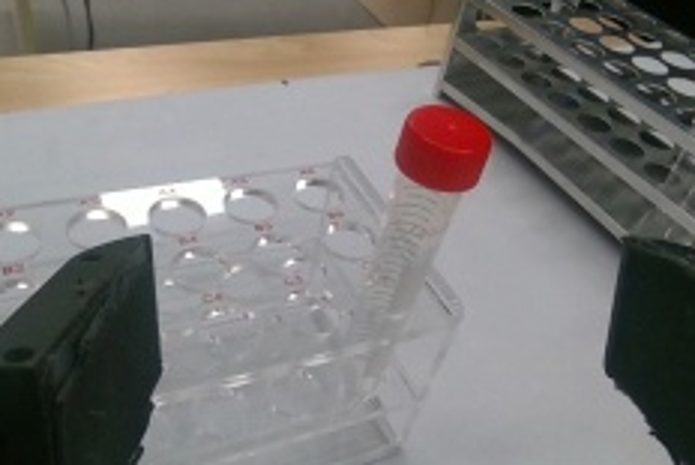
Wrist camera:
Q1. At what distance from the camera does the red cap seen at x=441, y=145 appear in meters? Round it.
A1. 0.14

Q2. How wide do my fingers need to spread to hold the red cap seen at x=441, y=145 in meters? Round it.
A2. 0.02

